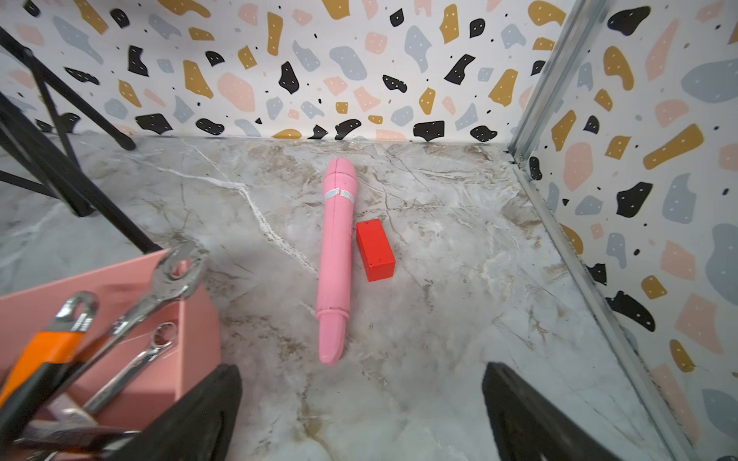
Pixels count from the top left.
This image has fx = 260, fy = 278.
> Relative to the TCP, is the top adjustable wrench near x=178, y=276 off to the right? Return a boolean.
false
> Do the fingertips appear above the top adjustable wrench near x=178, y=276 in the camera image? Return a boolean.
false
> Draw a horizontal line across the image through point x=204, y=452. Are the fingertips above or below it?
above
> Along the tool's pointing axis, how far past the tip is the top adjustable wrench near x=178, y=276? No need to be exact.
3 inches
